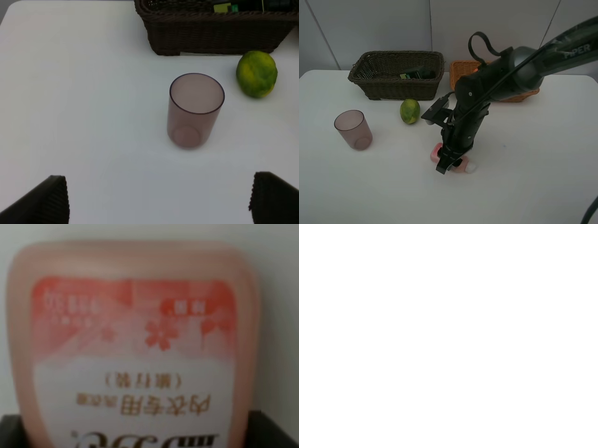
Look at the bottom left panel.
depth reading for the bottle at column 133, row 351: 10cm.
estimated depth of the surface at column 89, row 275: 10cm.
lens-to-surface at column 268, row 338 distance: 14cm.
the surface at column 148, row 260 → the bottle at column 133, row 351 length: 2cm.
